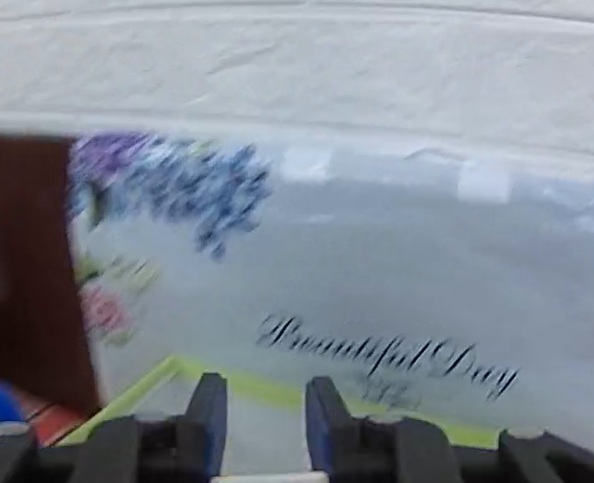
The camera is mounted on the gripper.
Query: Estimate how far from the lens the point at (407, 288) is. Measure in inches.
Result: 15.0 in.
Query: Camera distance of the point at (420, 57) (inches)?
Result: 14.1 in.
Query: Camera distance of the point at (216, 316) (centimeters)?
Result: 44.5 cm.
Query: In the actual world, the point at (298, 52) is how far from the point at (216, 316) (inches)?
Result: 7.4 in.
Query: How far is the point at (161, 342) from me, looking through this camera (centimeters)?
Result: 47.4 cm.
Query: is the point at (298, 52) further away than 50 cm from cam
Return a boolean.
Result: False
